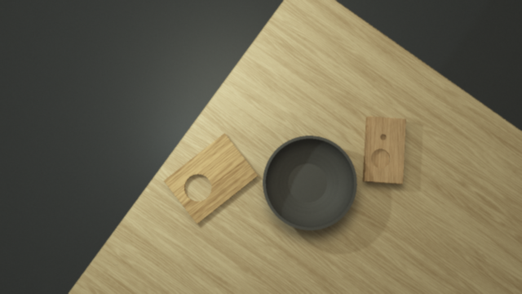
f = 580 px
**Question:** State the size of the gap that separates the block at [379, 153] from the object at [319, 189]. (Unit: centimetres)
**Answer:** 2.3

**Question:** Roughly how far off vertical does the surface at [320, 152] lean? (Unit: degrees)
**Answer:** 53

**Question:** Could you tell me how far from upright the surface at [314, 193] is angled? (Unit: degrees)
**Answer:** 90

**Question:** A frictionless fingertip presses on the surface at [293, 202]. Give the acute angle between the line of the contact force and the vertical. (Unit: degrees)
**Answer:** 26

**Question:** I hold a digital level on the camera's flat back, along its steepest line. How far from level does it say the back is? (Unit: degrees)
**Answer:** 5

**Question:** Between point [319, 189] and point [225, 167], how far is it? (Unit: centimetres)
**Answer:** 16.8

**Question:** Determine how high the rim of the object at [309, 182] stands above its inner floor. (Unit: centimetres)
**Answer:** 4.1

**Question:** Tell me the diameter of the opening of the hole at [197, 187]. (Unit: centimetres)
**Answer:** 4.7

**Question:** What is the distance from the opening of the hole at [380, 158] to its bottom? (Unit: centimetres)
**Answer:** 0.6

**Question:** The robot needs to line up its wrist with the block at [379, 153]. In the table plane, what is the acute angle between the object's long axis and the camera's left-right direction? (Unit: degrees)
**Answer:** 86

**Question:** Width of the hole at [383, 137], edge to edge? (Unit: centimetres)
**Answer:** 1.1

